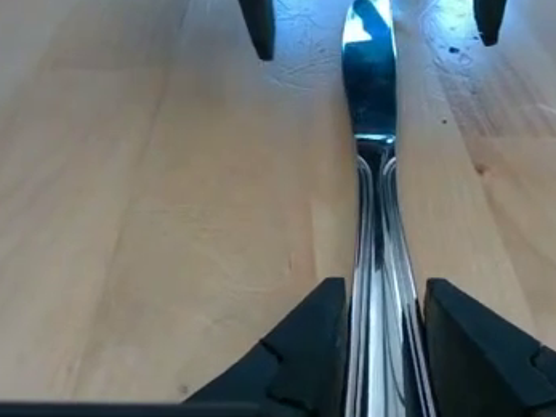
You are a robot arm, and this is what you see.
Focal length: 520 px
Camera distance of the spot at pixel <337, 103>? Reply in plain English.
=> From the viewpoint of this photo, the spot at pixel <337, 103> is 19.8 cm away.
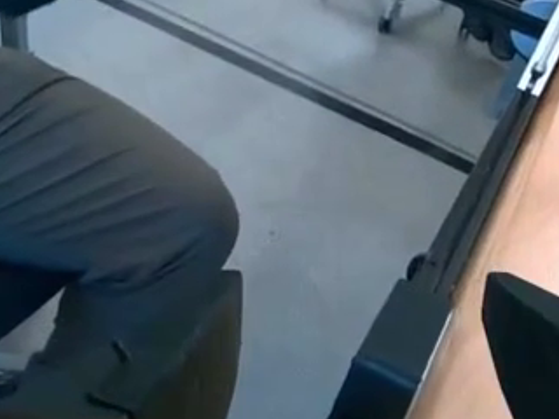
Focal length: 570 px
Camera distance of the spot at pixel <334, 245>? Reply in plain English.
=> From the viewpoint of this photo, the spot at pixel <334, 245> is 141.8 cm away.
